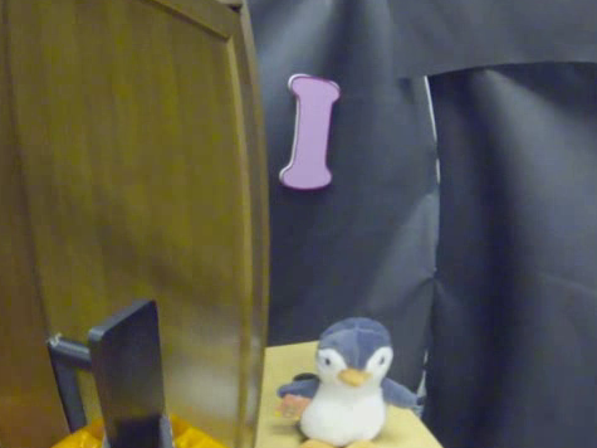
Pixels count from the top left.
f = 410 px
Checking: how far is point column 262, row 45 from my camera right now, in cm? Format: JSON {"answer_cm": 91.1}
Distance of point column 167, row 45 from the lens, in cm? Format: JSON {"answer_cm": 20.7}
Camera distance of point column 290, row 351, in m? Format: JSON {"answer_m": 0.857}
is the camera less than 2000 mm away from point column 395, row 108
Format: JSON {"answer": true}
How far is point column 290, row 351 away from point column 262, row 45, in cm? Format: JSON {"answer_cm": 80.7}
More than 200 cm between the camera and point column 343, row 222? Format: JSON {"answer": false}
